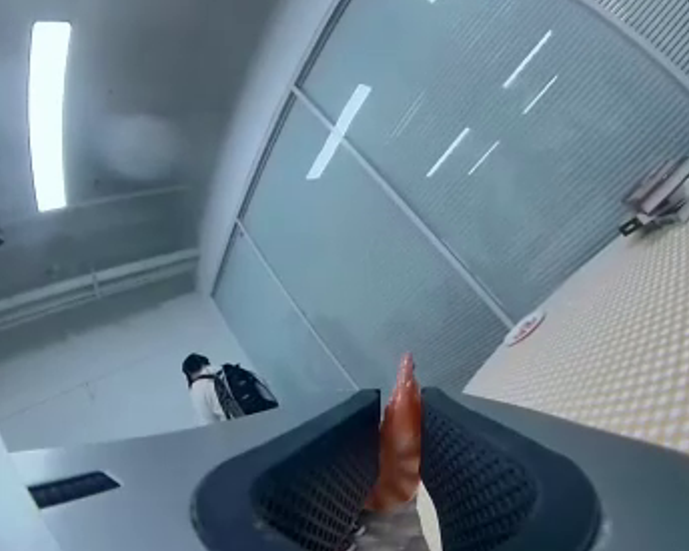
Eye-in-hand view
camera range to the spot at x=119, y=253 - 2.9 metres
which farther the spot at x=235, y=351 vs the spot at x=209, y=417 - the spot at x=235, y=351
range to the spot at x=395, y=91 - 1.2 metres
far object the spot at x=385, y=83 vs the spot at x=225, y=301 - the spot at x=225, y=301
